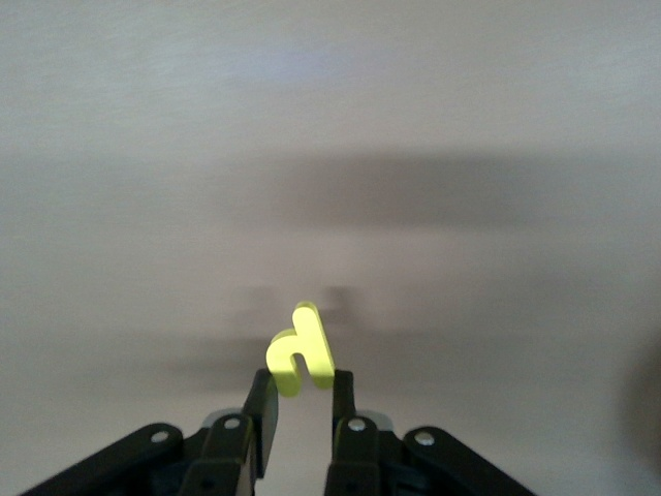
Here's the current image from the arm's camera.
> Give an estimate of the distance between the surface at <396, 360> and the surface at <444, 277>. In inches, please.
1.9 inches.
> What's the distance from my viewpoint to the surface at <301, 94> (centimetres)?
15.7 centimetres.
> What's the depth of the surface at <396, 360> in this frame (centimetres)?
19.2 centimetres.
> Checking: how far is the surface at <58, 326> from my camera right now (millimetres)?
187 millimetres.
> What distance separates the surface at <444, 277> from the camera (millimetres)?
180 millimetres.
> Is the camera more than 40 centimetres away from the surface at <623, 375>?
No.
